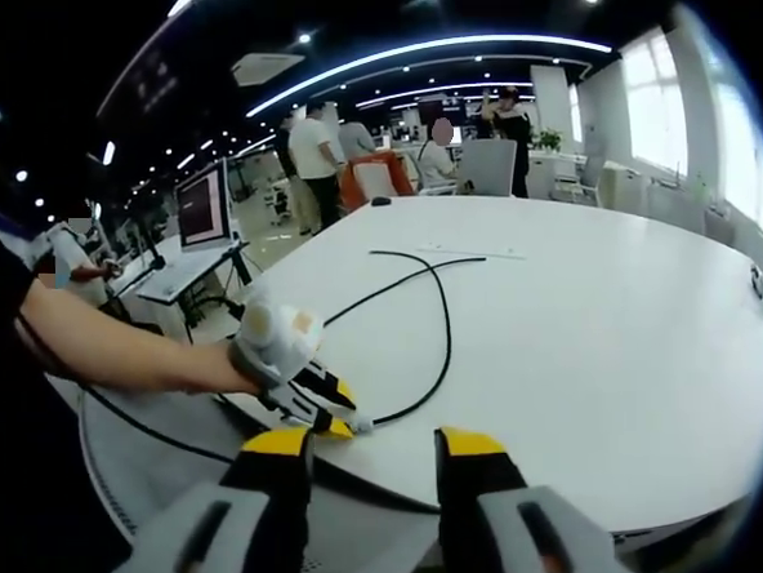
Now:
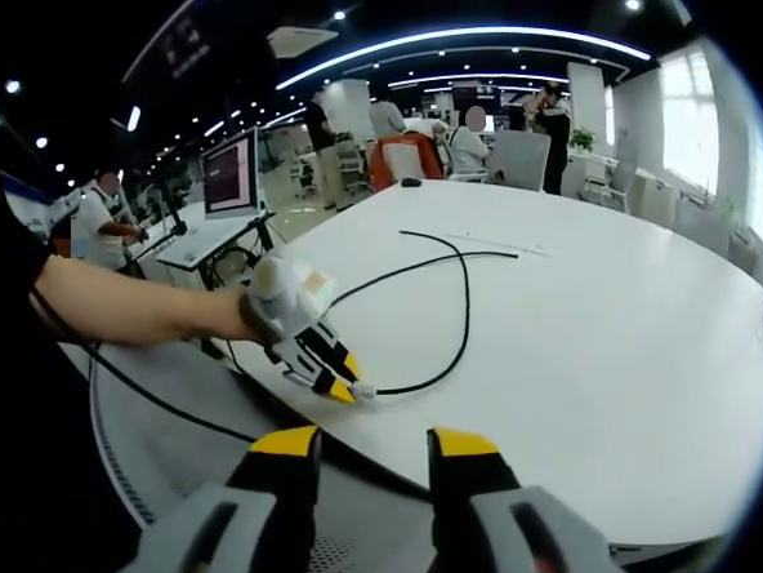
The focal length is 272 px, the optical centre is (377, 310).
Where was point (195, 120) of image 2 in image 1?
[168, 152]
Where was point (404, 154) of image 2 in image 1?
[374, 173]
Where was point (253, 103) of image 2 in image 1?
[224, 133]
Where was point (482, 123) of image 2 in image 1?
[450, 135]
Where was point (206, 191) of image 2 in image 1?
[181, 224]
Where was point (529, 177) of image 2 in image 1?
[498, 184]
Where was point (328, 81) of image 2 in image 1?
[296, 106]
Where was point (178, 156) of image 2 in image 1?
[154, 189]
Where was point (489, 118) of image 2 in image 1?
[456, 129]
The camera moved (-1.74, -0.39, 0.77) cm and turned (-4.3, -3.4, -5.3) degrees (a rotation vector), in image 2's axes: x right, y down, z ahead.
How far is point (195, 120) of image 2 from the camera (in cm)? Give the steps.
In image 1: (168, 152)
Lens distortion: too large to triangulate
Depth ≈ 341.0 cm
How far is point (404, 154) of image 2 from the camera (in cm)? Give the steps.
In image 1: (374, 173)
Lens distortion: too large to triangulate
Depth ≈ 214.9 cm
